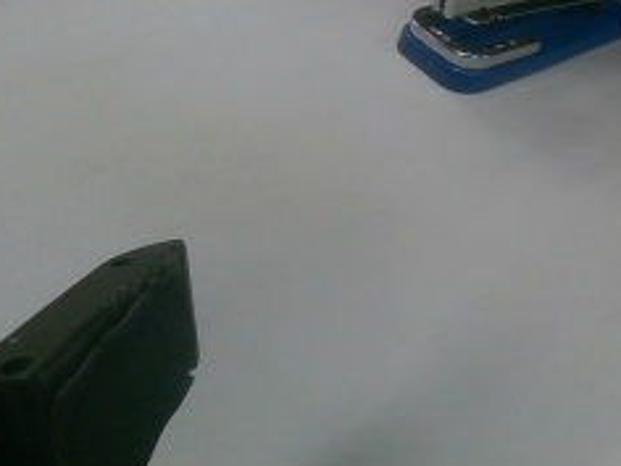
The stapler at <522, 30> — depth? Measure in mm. 262
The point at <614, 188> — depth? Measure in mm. 209
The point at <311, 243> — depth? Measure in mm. 193
